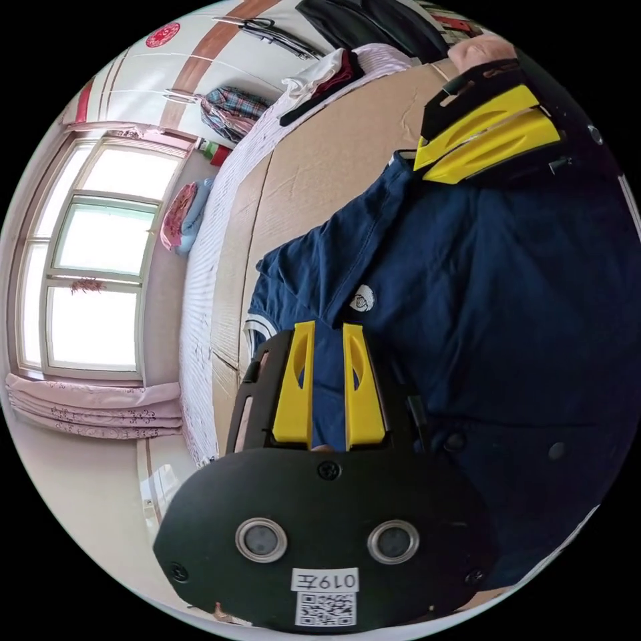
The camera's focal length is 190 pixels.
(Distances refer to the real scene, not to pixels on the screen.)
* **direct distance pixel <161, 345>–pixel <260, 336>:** 251.2 cm
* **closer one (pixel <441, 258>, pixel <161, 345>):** Pixel <441, 258>
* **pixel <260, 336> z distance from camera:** 43.6 cm
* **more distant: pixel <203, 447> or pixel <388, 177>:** Pixel <203, 447>
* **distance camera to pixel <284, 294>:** 37.5 cm
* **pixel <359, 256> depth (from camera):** 24.4 cm
